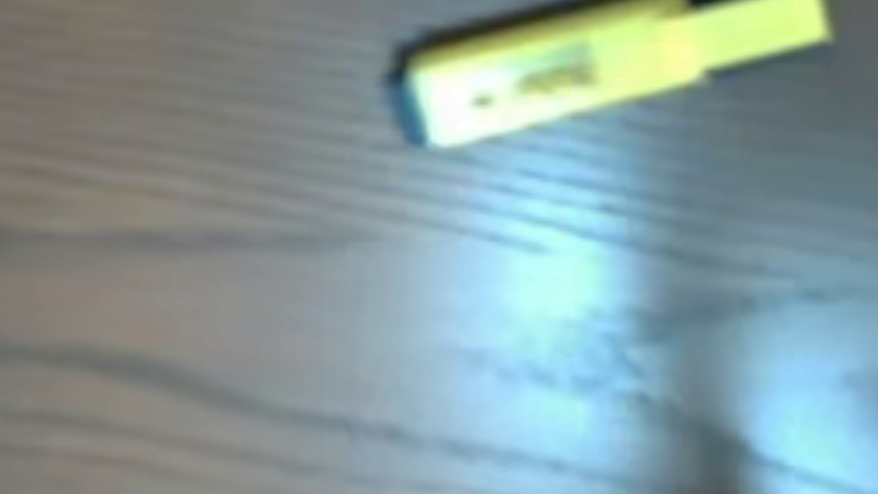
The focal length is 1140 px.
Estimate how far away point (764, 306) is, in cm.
33.2
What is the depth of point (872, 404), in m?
0.342
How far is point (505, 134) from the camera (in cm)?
31.8
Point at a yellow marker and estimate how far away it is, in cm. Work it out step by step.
Location: (505, 78)
Edge pixels: (601, 1), (626, 99)
Apparent size = sqrt((626 - 601)^2 + (99 - 1)^2) = 101 px
Actual size: about 2.6 cm
Distance from the camera = focal length * actual size / apparent size = 1140 * 2.6 / 101 = 29.3 cm
